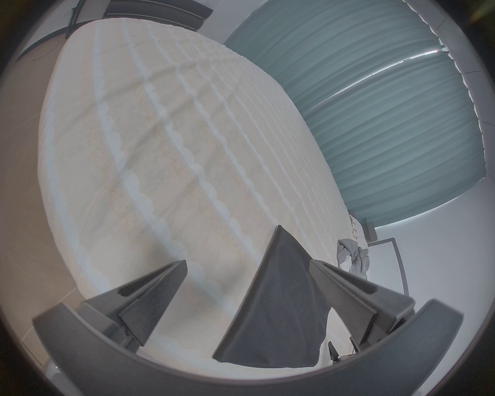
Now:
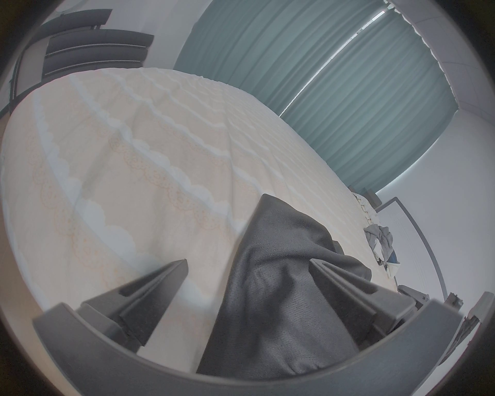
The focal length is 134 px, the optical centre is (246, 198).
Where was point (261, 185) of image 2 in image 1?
[190, 88]
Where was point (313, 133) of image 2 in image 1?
[330, 142]
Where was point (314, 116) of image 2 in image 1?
[335, 126]
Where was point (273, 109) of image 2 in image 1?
[298, 107]
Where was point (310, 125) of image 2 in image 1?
[329, 134]
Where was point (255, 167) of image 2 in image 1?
[199, 83]
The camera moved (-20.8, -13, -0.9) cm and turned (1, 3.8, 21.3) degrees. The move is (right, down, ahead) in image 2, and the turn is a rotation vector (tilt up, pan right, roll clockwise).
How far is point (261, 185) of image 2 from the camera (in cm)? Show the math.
Same point in image 1: (190, 88)
Lens distortion: too large to triangulate
Estimated depth: about 19.8 cm
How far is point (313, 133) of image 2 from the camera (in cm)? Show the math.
Same point in image 1: (330, 142)
Lens distortion: too large to triangulate
Estimated depth: about 135.9 cm
